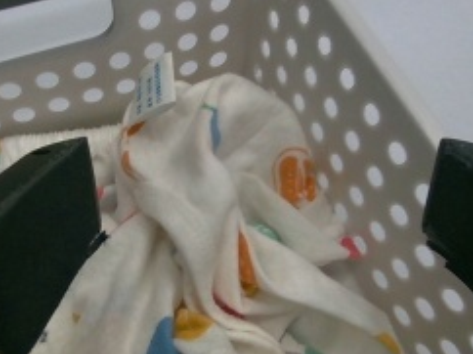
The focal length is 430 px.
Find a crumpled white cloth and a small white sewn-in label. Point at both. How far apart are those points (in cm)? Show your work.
Crumpled white cloth: at (227, 290), depth ~ 14.0 cm
Small white sewn-in label: at (155, 87), depth ~ 15.0 cm
Difference across the image ~ 7.4 cm
Depth difference = 15.0 - 14.0 = 1.0 cm
Straight-line distance = sqrt(difference across the image**2 + depth difference**2) = sqrt(7.4**2 + 1.0**2) = 7.5 cm
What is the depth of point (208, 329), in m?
0.128
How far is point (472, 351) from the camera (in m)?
0.126
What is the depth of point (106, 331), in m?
0.132
